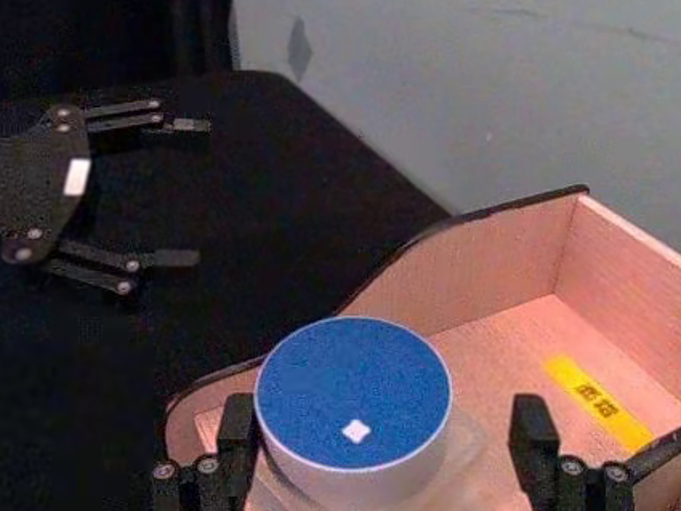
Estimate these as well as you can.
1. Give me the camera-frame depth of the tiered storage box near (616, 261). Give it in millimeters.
261 millimeters
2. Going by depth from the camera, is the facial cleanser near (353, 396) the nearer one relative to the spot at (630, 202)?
Yes
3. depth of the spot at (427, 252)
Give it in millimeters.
248 millimeters
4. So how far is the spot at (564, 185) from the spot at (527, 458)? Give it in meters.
0.295 meters
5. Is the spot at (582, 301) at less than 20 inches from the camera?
Yes
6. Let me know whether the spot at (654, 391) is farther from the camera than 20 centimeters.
Yes
